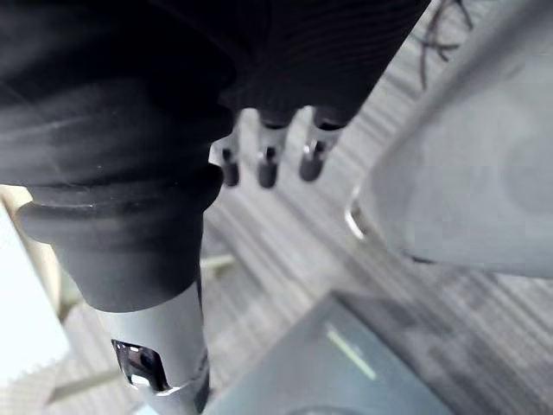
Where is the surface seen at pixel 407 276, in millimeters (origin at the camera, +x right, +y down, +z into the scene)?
(270, 113, 510)

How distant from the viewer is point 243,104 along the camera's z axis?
0.088m

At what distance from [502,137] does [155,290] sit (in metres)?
0.135

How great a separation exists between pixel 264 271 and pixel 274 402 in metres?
0.390

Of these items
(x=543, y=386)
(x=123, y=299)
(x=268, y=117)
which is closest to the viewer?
(x=123, y=299)

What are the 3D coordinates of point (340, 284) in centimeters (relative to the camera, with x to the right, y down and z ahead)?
(15.8, 14.7, 58.3)

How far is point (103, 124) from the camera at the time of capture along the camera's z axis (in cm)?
4.2

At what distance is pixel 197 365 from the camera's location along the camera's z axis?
8.3 centimetres

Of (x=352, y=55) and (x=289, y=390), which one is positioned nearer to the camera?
(x=352, y=55)

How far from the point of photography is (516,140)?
0.319 feet

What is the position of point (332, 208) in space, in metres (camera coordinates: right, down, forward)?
(0.139, -0.021, 0.575)

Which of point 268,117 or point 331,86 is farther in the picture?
point 268,117

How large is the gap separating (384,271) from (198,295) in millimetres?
527

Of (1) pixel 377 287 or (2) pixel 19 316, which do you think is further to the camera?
(1) pixel 377 287

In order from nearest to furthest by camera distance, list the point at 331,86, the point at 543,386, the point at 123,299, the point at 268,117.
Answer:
the point at 123,299 < the point at 331,86 < the point at 268,117 < the point at 543,386

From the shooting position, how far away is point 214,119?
0.182 feet

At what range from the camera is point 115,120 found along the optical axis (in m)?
0.042

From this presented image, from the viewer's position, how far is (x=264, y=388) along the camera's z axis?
0.317 meters

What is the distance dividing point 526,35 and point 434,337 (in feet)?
1.787

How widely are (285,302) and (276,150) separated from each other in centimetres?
56.7

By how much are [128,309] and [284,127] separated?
0.114m

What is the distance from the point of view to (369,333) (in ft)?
1.748

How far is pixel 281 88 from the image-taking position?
8.6 cm
